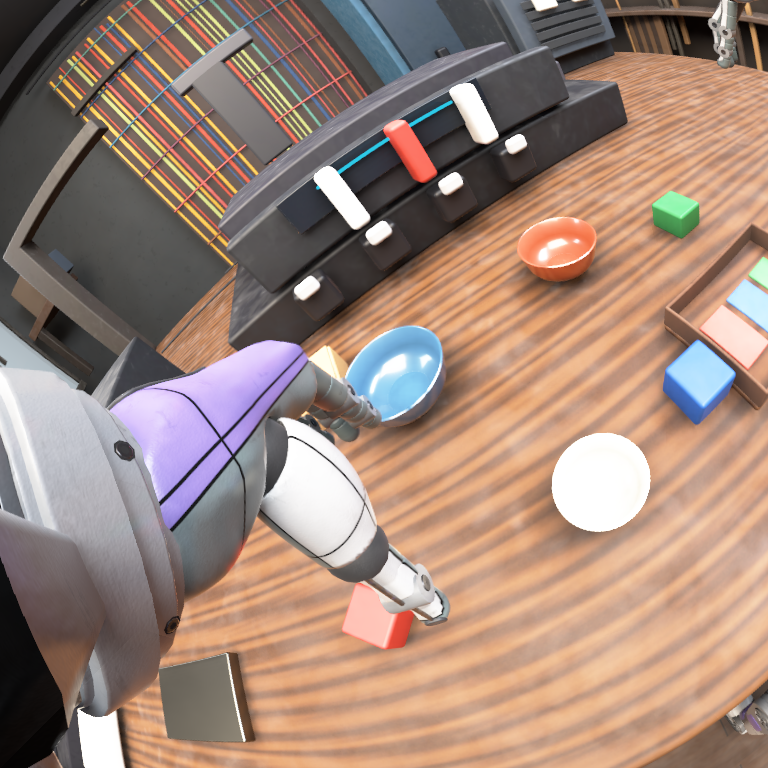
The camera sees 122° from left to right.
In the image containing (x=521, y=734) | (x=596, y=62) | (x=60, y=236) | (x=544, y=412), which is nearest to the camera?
(x=521, y=734)

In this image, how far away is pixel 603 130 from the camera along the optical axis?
498 millimetres

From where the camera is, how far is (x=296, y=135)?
200.4 cm

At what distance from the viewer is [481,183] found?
52.7 centimetres

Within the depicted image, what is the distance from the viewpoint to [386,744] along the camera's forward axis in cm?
20.5

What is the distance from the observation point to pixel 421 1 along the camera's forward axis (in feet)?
3.856

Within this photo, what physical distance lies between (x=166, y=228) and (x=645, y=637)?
3.028m

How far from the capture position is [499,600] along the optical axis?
0.810 feet

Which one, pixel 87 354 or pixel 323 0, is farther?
pixel 87 354

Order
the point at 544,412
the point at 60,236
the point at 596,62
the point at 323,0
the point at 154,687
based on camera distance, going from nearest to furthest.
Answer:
the point at 544,412, the point at 154,687, the point at 596,62, the point at 323,0, the point at 60,236

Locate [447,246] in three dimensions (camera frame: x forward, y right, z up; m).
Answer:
(0.559, 0.104, 0.226)

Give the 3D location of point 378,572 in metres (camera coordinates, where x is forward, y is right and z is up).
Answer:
(0.105, -0.002, -0.060)

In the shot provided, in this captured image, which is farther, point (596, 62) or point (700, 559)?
point (596, 62)

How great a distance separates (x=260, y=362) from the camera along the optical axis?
0.103 m

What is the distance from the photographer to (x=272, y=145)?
786mm

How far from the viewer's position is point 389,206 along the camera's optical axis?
52.9 centimetres

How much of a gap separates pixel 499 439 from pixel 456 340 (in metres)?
0.149

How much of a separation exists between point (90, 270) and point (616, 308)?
10.656 ft

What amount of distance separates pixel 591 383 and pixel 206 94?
1037mm

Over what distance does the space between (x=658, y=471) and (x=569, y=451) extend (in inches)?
3.35

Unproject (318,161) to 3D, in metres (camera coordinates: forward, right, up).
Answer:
(0.545, -0.115, 0.391)

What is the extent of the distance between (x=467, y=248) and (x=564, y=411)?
1.065 ft

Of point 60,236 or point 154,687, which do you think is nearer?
point 154,687
